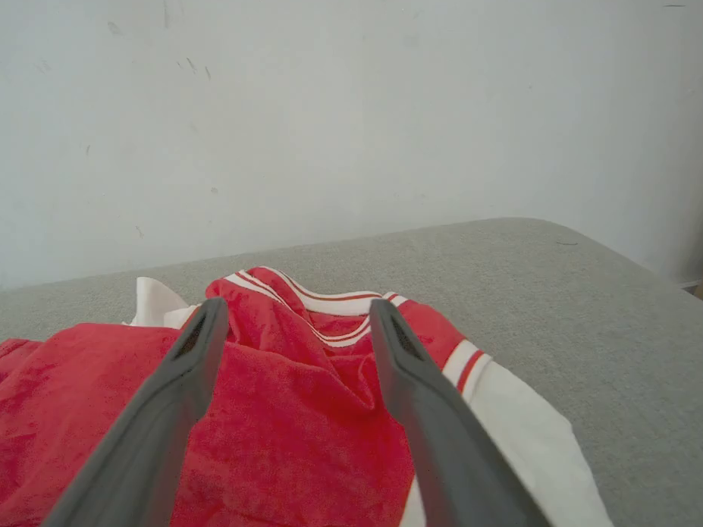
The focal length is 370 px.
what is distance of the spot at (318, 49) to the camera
458 mm
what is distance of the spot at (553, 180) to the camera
629 mm
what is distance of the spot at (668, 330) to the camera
295 mm
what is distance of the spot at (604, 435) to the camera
214 mm
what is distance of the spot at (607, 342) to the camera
281 mm
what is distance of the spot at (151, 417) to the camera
67 mm
